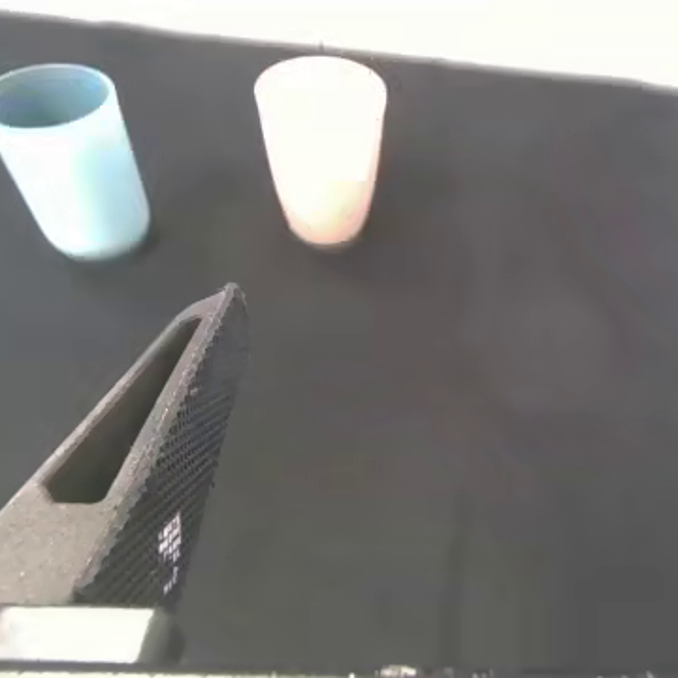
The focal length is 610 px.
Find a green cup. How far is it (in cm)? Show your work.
Pixel: (64, 155)
Endpoints: (12, 178), (131, 143)
Size in pixels = sqrt((131 - 12)^2 + (178 - 143)^2) = 124 px
Physical size ≈ 6.9 cm
Depth = focal length * physical size / size in pixels = 610 * 6.9 / 124 = 33.9 cm
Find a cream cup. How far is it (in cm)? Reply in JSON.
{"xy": [322, 147], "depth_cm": 36.2}
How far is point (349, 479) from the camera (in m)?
0.329
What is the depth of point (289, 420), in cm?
34.7
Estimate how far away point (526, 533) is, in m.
0.318
